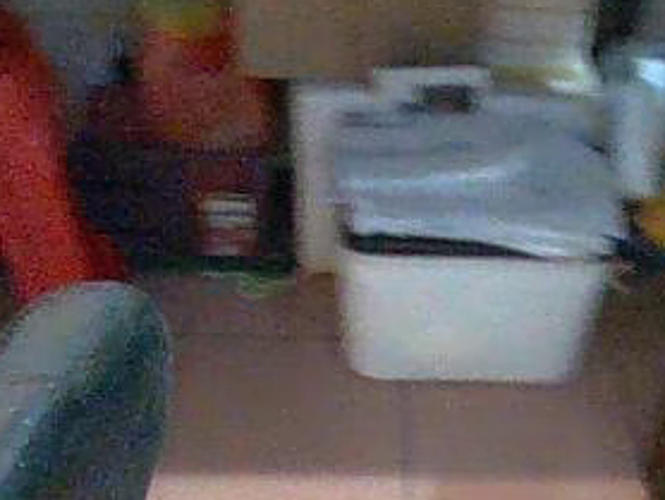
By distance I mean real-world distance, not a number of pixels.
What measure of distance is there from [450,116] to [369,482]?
44.4 centimetres

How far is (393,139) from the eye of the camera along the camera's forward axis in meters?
1.14

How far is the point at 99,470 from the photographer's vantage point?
81 mm

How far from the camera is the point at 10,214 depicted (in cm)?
89.5

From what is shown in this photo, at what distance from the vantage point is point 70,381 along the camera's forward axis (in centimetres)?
7.8

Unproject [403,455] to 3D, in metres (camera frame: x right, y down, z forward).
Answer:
(0.082, 0.236, 1.101)

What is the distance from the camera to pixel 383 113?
3.864 feet

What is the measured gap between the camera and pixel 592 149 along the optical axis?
1.18 m

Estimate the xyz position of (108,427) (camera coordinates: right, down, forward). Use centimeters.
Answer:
(-1.9, 1.5, 8.3)

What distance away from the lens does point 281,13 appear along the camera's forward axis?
1145 millimetres

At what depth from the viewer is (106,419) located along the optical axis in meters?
0.08

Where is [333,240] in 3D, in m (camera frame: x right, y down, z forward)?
(0.004, -0.012, 1.327)

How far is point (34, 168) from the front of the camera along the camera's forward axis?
0.90m
